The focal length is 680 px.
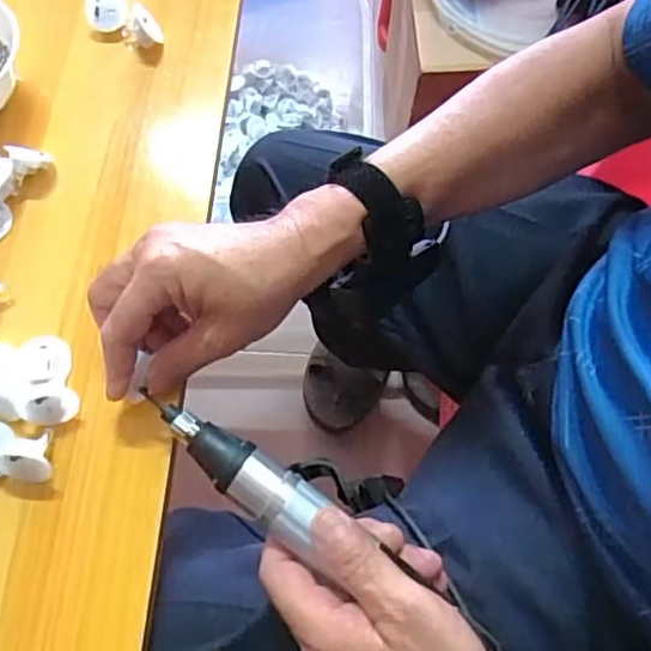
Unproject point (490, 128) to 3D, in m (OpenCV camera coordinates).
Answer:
(0.092, -0.114, 0.380)

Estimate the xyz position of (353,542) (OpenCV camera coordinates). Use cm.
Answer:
(1.2, 10.3, 35.5)

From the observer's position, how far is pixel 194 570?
0.42 meters

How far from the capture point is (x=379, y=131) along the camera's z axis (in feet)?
3.62

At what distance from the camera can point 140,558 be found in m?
0.38

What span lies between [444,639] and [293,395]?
59.3 cm

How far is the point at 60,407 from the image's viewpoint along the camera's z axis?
39.9 cm

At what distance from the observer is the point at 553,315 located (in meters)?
0.51

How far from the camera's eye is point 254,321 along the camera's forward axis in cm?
37.3

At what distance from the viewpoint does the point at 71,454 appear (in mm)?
403

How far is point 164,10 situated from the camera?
50.8 centimetres

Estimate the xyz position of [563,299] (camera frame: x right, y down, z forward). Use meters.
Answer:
(0.172, -0.024, 0.511)

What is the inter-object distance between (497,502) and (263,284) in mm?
218

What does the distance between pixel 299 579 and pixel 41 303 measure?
233 mm

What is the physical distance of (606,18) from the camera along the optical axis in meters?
0.37
